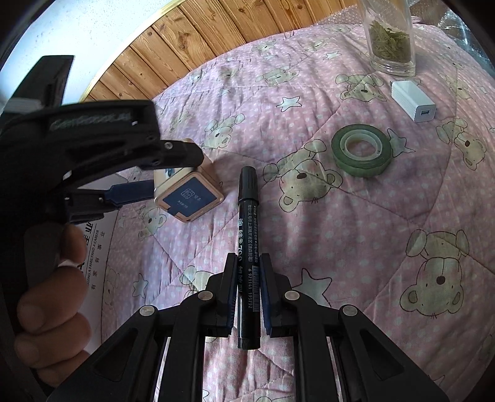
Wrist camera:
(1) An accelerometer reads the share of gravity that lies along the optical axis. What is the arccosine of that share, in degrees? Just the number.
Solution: 38
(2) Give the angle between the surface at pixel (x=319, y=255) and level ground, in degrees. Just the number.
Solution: 0
